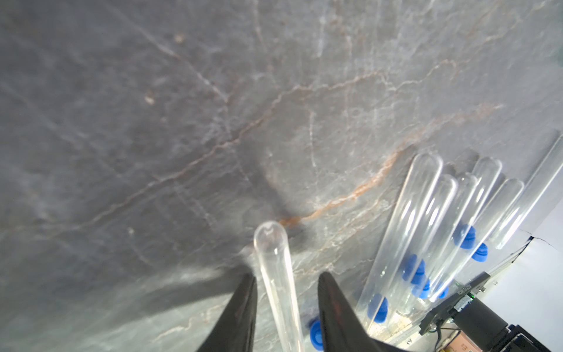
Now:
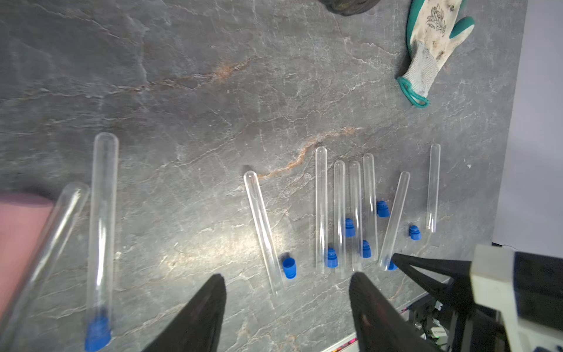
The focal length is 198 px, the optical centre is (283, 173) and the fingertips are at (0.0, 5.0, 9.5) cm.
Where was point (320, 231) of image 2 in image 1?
[373, 280]
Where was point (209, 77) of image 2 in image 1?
out of view
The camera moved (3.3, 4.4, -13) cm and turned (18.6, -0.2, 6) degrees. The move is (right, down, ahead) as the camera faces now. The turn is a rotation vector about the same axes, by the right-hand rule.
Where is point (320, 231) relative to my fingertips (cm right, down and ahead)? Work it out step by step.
In image 1: (373, 280)
Lens distortion: small
Without the rotation = (373, 280) rotated by (-18.6, 0.2, -6) degrees = (417, 371)
Shift in y = 371 - 231 = 140 px
Pixels from centre = 371 - 173 = 198 px
Depth = (focal length * move down - pixels from centre * move ahead) / shift = (198 * 4.4 - 198 * (-13)) / 140 = (871.2 - (-2574)) / 140 = 3445.2 / 140 = 24.6 cm
Right of the camera: about 4.6 cm
Down from the camera: about 6.8 cm
Offset = (right, down, depth) - fingertips = (4.6, 6.8, 24.6) - (0.0, 5.0, 9.5) = (4.6, 1.8, 15.1) cm
Between the fingers? no
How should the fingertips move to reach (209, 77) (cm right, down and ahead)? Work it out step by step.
In image 1: out of view, so can't triangulate
Depth: about 17.7 cm
Right of the camera: about -6.7 cm
Down from the camera: about -8.1 cm
Offset = (right, down, depth) - fingertips = (-6.7, -8.1, 17.7) - (0.0, 5.0, 9.5) = (-6.7, -13.1, 8.2) cm
Between the fingers? no
